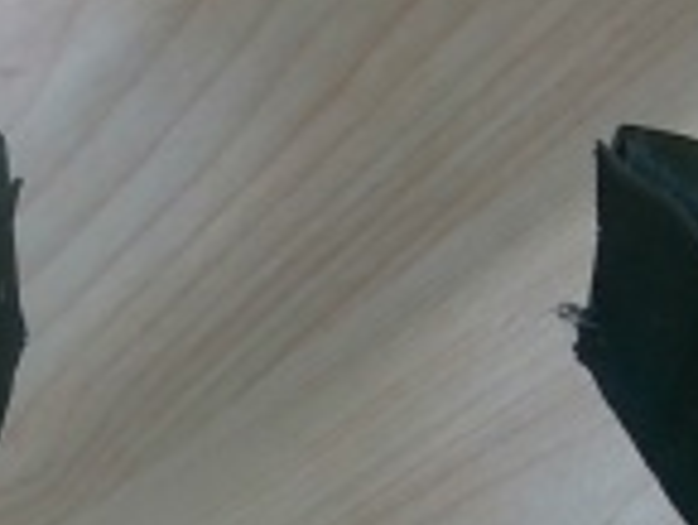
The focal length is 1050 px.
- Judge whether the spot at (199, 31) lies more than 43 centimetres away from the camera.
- no
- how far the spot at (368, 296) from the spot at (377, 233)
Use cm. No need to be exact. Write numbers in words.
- one centimetre
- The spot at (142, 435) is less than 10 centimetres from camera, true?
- no
